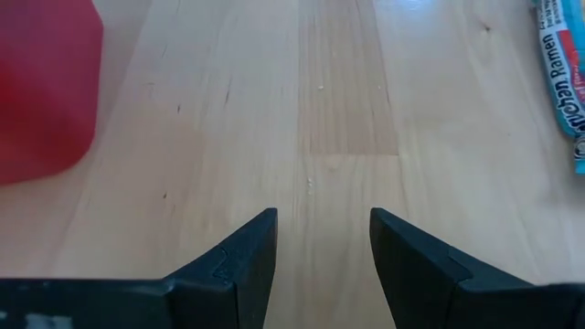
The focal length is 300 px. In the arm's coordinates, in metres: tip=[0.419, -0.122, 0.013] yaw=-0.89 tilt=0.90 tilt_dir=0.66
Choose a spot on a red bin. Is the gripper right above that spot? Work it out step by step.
Red bin: at (51, 28)
Going straight down, the gripper lands at: (319, 232)
Gap right in the image ≈ -0.114 m
Gap up in the image ≈ 0.075 m
Image right, in the arm's axes = (cos(yaw), sin(yaw)) = (cos(-0.89), sin(-0.89)) = (0.629, -0.777)
Image up, in the arm's axes = (-sin(yaw), cos(yaw)) = (0.777, 0.629)
Move = gap right × image right + gap up × image up = -0.114 × (0.629, -0.777) + 0.075 × (0.777, 0.629) = (-0.013, 0.136) m
New position = tip + move = (0.419, -0.122) + (-0.013, 0.136) = (0.406, 0.014) m
Length of the move = √((-0.013)² + 0.136²) = 0.137 m
Lined up (within 0.02 m)? 0.137 ≥ 0.02, so no
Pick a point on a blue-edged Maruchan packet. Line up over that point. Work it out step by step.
Blue-edged Maruchan packet: at (561, 23)
Going straight down, the gripper lands at: (319, 232)
Gap right in the image ≈ 0.130 m
Gap up in the image ≈ 0.103 m
Image right, in the arm's axes = (cos(yaw), sin(yaw)) = (cos(-0.89), sin(-0.89)) = (0.629, -0.777)
Image up, in the arm's axes = (-sin(yaw), cos(yaw)) = (0.777, 0.629)
Move = gap right × image right + gap up × image up = 0.130 × (0.629, -0.777) + 0.103 × (0.777, 0.629) = (0.162, -0.036) m
New position = tip + move = (0.419, -0.122) + (0.162, -0.036) = (0.581, -0.158) m
Length of the move = √(0.162² + (-0.036)²) = 0.166 m
Lined up before the move (within 0.02 m)? 0.166 ≥ 0.02, so no
